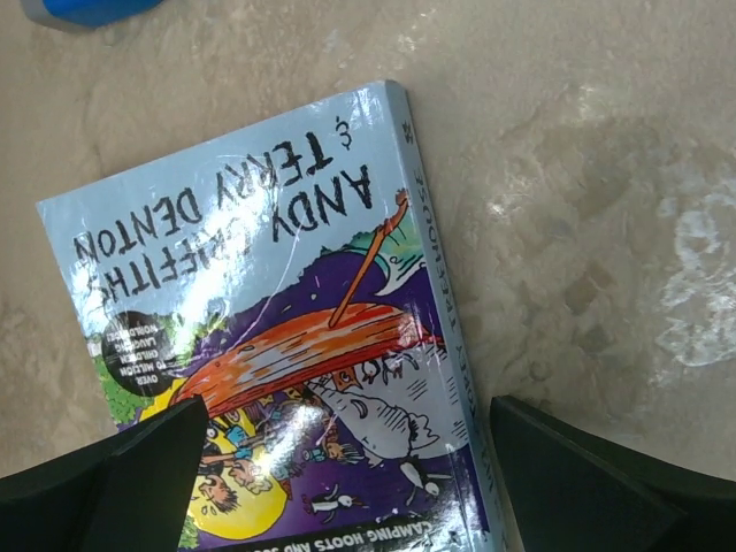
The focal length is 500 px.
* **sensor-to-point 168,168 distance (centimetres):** 15.3
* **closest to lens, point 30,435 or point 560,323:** point 560,323
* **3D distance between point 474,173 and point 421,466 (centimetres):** 8.7
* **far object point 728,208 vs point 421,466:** point 421,466
